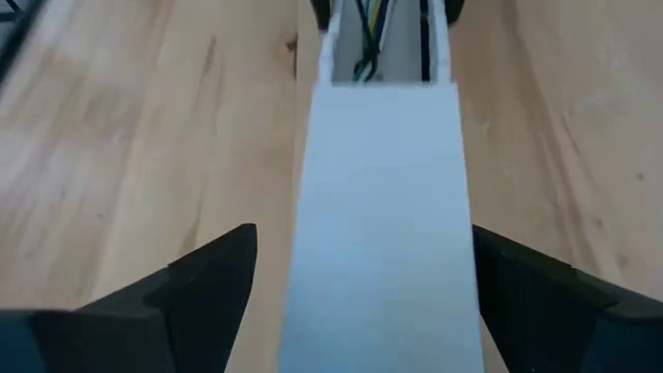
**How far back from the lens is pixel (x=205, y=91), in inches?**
7.5 in

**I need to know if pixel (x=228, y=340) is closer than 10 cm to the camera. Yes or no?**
yes

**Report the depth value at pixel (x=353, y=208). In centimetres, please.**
10.1 cm

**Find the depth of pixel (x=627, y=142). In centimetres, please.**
15.5 cm

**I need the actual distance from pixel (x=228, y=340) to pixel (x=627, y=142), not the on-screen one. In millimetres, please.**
188 mm

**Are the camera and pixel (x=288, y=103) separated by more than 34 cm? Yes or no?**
no

